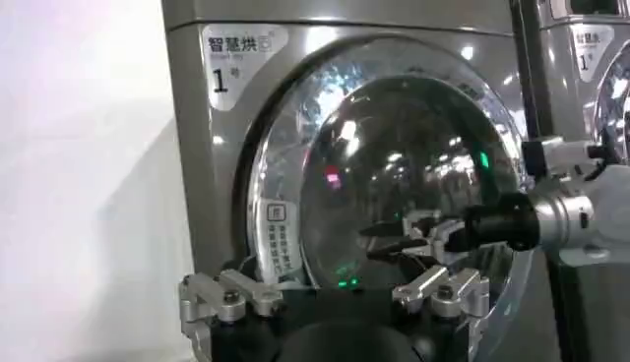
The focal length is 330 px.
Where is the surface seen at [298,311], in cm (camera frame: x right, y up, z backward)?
(-0.7, -5.3, -13.6)

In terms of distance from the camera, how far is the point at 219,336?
0.125 meters

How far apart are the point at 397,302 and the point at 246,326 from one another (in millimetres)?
63

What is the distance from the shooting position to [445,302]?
5.15 inches

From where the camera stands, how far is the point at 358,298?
14.3cm

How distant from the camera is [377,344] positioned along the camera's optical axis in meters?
0.111

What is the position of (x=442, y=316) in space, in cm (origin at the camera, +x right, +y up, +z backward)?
(5.1, -5.3, -13.1)

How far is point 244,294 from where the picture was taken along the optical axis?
0.464 ft

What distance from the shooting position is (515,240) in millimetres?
390

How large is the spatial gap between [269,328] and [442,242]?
0.310m

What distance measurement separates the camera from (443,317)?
0.428ft

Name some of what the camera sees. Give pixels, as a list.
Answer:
- glass (395,167)

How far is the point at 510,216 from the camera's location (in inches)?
15.27
